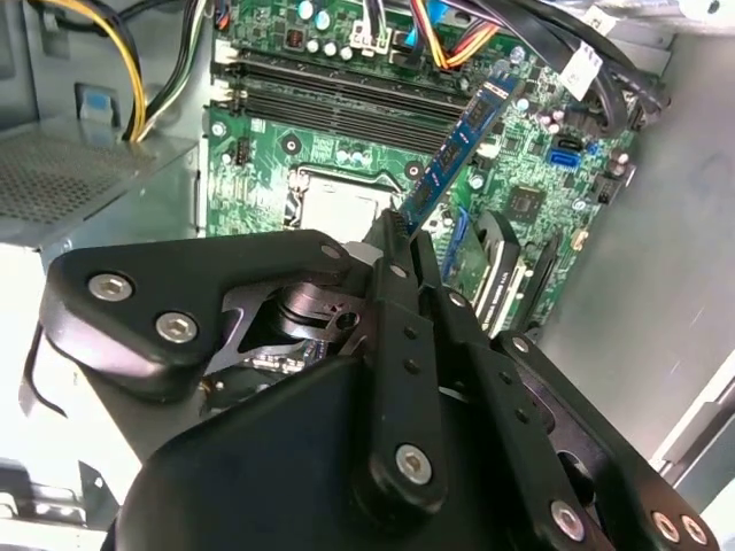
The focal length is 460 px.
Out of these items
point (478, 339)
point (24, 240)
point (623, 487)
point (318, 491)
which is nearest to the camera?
point (318, 491)

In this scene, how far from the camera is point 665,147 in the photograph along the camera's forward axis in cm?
23.8

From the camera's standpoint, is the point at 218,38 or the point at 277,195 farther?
the point at 277,195

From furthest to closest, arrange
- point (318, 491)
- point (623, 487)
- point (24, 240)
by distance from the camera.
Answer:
point (24, 240)
point (623, 487)
point (318, 491)

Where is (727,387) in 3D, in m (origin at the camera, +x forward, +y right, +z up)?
(0.153, 0.123, -0.039)

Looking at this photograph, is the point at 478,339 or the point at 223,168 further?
the point at 223,168

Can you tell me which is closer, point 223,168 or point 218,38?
point 218,38

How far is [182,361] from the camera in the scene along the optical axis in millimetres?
70

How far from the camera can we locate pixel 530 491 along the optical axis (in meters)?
0.069

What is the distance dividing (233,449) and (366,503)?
0.020m

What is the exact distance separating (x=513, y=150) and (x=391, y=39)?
0.316ft

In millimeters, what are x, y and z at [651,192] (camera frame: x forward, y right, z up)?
(243, 154, 43)

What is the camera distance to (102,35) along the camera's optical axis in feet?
0.838

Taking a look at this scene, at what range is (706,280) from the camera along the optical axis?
0.647 feet

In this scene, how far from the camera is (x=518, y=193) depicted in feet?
0.918

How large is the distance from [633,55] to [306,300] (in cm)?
24.6

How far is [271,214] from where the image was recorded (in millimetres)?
294

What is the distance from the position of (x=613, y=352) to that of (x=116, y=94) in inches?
12.87

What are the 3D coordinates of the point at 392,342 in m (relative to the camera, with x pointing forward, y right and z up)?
(0.089, 0.005, -0.014)

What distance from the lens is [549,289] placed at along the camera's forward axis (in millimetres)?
313

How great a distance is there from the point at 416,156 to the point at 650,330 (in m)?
0.157

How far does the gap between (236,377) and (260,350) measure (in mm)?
200

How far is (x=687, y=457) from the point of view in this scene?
0.169 m
